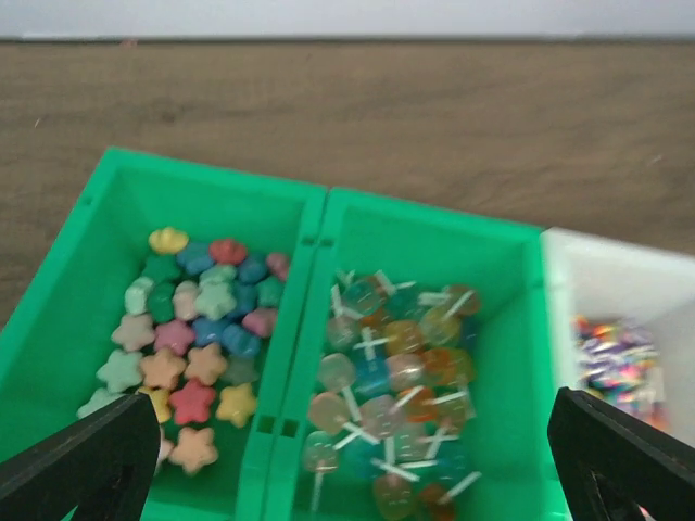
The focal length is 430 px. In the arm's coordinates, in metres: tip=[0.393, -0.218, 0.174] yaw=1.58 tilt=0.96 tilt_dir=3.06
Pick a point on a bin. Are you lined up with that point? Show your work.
Bin: pixel (54, 342)
Spot straight below the gripper: (320, 470)
Gap right in the image ≈ -0.128 m
Gap up in the image ≈ 0.050 m
Image right, in the arm's axes = (cos(yaw), sin(yaw)) = (cos(1.58), sin(1.58)) = (-0.009, 1.000)
Image up, in the arm's axes = (-sin(yaw), cos(yaw)) = (-1.000, -0.009)
Move = gap right × image right + gap up × image up = -0.128 × (-0.009, 1.000) + 0.050 × (-1.000, -0.009) = (-0.049, -0.128) m
Goal = tip + move = (0.393, -0.218) + (-0.049, -0.128) = (0.344, -0.346) m
Length of the move = √((-0.049)² + (-0.128)²) = 0.137 m
Lined up (within 0.02 m)? 0.137 ≥ 0.02, so no
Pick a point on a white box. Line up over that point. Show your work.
White box: pixel (599, 277)
Spot straight below the gripper: (320, 470)
Gap right in the image ≈ 0.161 m
Gap up in the image ≈ 0.100 m
Image right, in the arm's axes = (cos(yaw), sin(yaw)) = (cos(1.58), sin(1.58)) = (-0.009, 1.000)
Image up, in the arm's axes = (-sin(yaw), cos(yaw)) = (-1.000, -0.009)
Move = gap right × image right + gap up × image up = 0.161 × (-0.009, 1.000) + 0.100 × (-1.000, -0.009) = (-0.101, 0.160) m
Goal = tip + move = (0.393, -0.218) + (-0.101, 0.160) = (0.292, -0.058) m
Length of the move = √((-0.101)² + 0.160²) = 0.189 m
Lined up before the move (within 0.02 m)? 0.189 ≥ 0.02, so no
